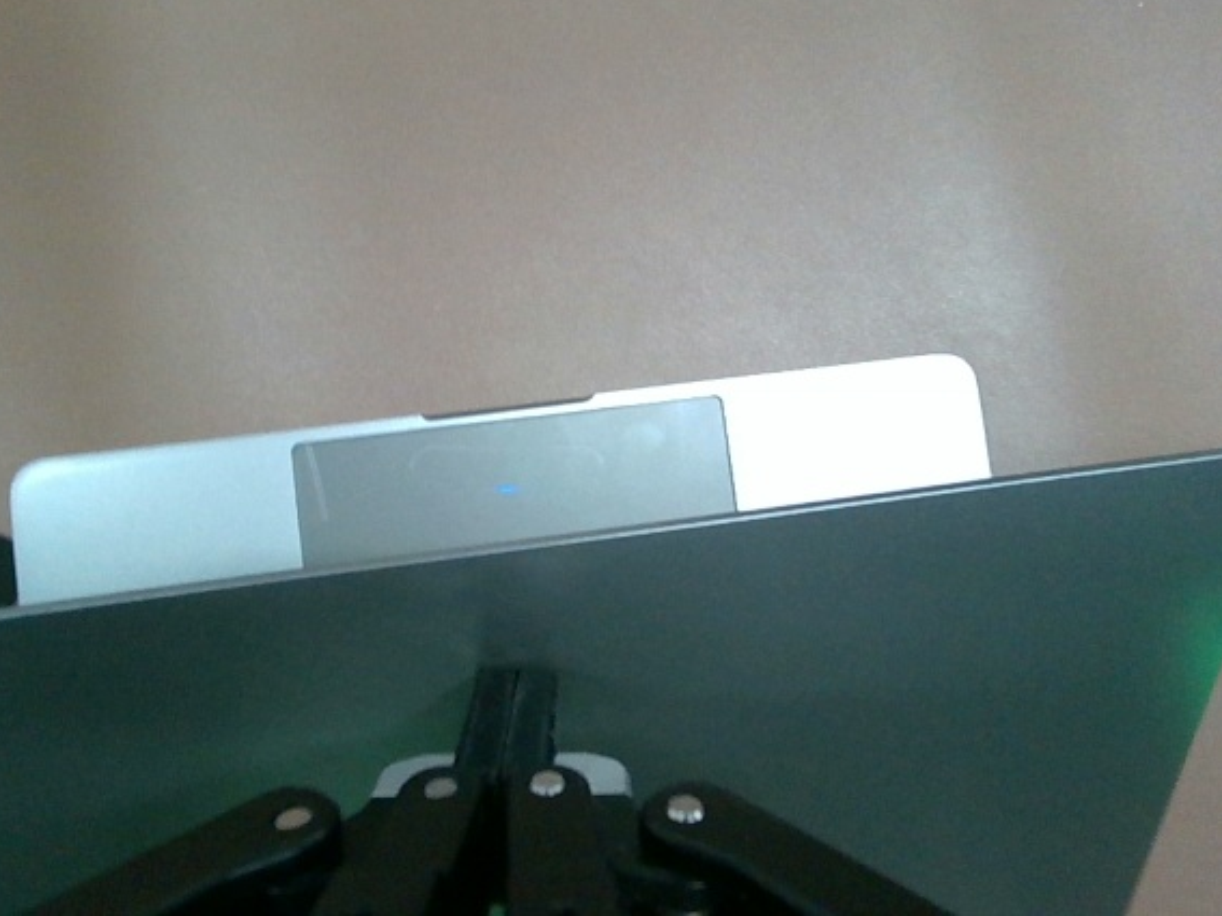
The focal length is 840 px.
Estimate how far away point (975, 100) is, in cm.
28.4
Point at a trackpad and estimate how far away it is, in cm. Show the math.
Position in the image: (382, 496)
Edge pixels: (299, 507), (726, 455)
Span in pixels = sqrt((726 - 299)^2 + (507 - 455)^2) = 430 px
Actual span ≈ 13.3 cm
Distance = focal length * actual span / span in pixels = 840 * 13.3 / 430 = 26.0 cm
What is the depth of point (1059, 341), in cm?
27.8
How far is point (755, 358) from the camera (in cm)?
27.2
